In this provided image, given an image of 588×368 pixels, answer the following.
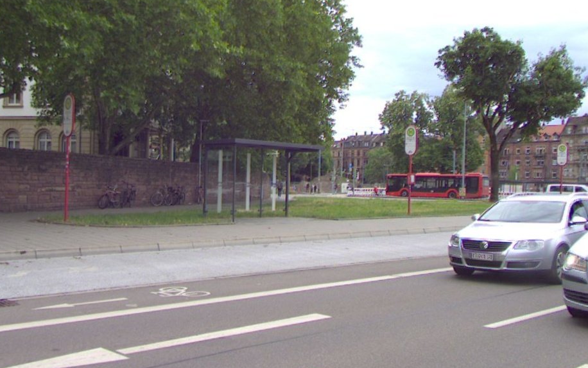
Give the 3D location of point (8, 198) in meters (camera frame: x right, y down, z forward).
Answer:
(-10.15, 0.50, 21.33)

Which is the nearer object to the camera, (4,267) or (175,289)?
(175,289)

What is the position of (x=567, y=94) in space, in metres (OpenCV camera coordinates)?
(16.26, -5.23, 43.36)

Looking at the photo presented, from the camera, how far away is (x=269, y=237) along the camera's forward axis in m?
16.6

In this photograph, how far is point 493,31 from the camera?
142 ft

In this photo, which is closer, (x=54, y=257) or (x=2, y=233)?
(x=54, y=257)

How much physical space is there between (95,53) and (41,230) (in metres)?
5.98

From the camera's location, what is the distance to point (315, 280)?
1092 cm

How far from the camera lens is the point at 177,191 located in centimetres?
3357

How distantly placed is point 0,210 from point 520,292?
56.3ft

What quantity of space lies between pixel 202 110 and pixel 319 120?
11.9 metres

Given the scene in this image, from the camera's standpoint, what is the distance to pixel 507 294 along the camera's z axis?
1004cm

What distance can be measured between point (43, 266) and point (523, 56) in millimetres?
37893

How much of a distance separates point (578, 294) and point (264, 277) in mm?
4714

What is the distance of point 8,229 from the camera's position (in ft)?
47.8

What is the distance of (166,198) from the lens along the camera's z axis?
31.9 meters

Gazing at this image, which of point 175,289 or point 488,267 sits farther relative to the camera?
point 488,267

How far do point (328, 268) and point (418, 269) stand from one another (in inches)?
67.4

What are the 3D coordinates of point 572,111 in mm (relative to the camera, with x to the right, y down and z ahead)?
(16781, -4315, 43987)

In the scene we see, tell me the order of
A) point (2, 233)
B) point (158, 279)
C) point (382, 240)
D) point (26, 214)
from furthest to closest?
point (26, 214) > point (382, 240) > point (2, 233) > point (158, 279)

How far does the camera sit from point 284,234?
1708 cm

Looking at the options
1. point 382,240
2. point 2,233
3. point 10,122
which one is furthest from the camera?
point 10,122

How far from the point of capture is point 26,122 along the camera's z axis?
161 ft
